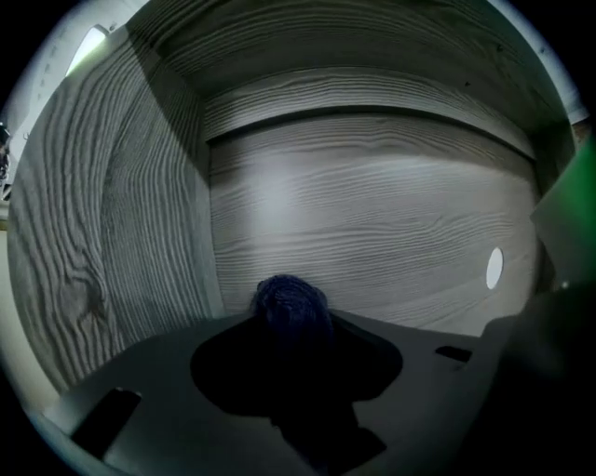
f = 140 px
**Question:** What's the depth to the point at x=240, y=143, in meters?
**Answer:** 0.103 m

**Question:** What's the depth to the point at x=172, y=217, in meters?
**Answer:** 0.075 m

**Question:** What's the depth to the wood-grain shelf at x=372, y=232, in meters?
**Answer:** 0.095 m

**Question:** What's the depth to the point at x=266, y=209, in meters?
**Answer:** 0.104 m

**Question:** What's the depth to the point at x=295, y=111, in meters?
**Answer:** 0.092 m

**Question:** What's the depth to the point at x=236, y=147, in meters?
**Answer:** 0.104 m

